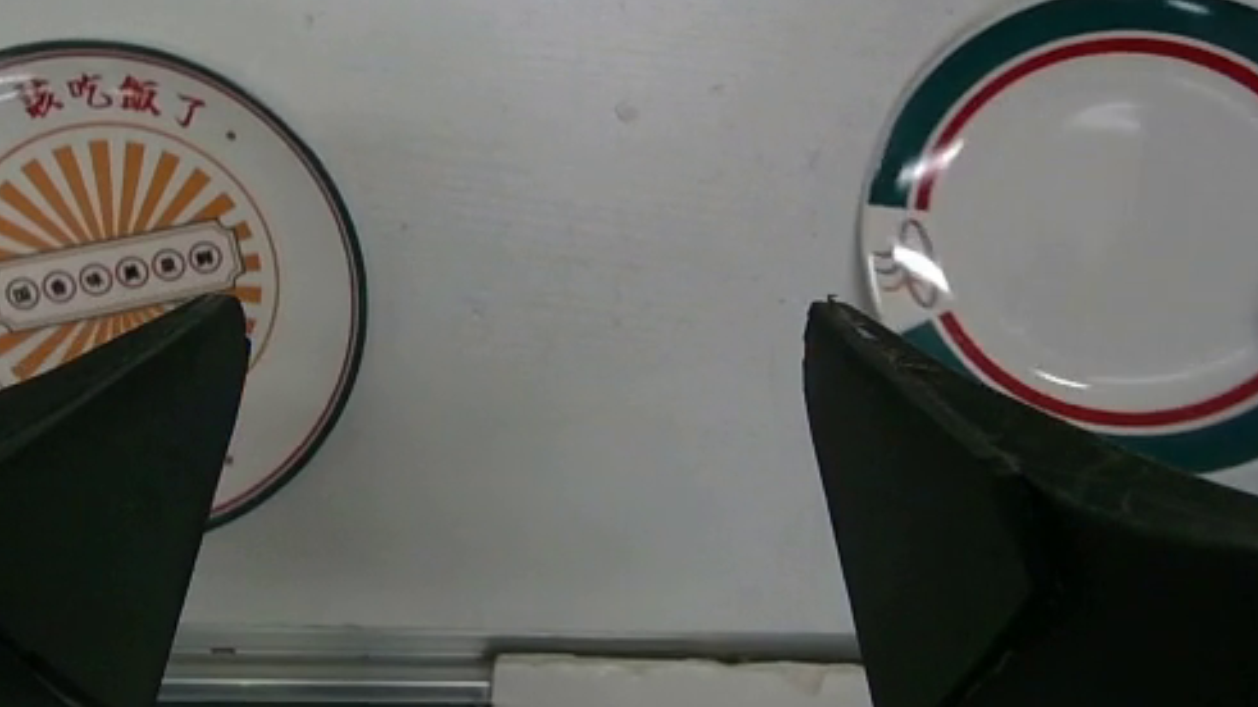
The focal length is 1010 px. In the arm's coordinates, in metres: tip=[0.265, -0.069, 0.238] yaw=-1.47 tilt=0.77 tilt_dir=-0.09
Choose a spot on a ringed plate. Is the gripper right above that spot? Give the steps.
Ringed plate: pixel (1126, 216)
Where the gripper would land: (434, 171)
Offset right in the picture ≈ 0.286 m
Offset up in the picture ≈ -0.023 m
Picture right, in the arm's axes = (cos(yaw), sin(yaw)) = (cos(-1.47), sin(-1.47)) = (0.101, -0.995)
Picture up, in the arm's axes = (-sin(yaw), cos(yaw)) = (0.995, 0.101)
Move = offset right × picture right + offset up × picture up = 0.286 × (0.101, -0.995) + (-0.023) × (0.995, 0.101) = (0.006, -0.287) m
Goal = tip + move = (0.265, -0.069) + (0.006, -0.287) = (0.271, -0.356) m
Length of the move = √(0.006² + (-0.287)²) = 0.287 m
Lined up (within 0.02 m)? 0.287 ≥ 0.02, so no
